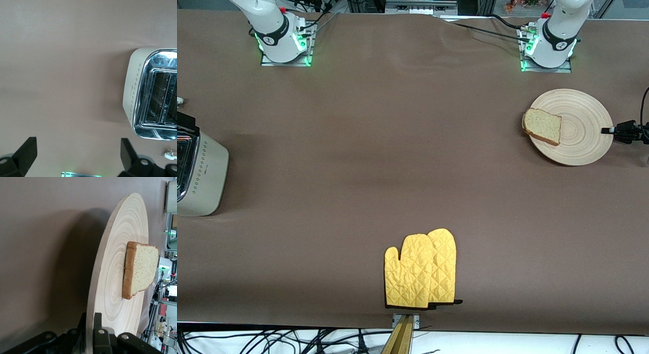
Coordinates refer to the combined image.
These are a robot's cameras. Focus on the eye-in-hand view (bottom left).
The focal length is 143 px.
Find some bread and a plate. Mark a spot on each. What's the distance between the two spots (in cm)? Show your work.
Bread: at (139, 269), depth ≈ 29.1 cm
Plate: at (114, 269), depth ≈ 23.7 cm
Gap in the image plane ≈ 5.8 cm
Depth gap = 29.1 − 23.7 = 5.4 cm
Total distance = √(gap in the image plane² + depth gap²) = √(5.8² + 5.4²) = 7.9 cm
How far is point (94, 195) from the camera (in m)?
0.216
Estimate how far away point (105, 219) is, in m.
0.258
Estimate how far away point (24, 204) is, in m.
0.120
